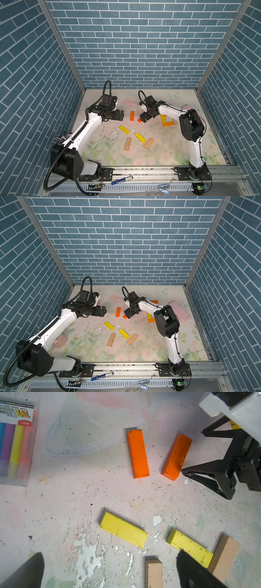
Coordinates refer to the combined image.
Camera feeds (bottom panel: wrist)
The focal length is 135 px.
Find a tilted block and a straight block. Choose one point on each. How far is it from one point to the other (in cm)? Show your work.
Tilted block: pixel (176, 456), depth ~ 27.1 cm
Straight block: pixel (138, 453), depth ~ 26.2 cm
Difference in the image plane ~ 7.9 cm
Depth difference = 27.1 - 26.2 = 0.9 cm
Straight-line distance = sqrt(difference in the image plane**2 + depth difference**2) = sqrt(7.9**2 + 0.9**2) = 8.0 cm
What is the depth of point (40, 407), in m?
0.261
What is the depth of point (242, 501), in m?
0.299
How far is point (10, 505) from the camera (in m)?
0.242
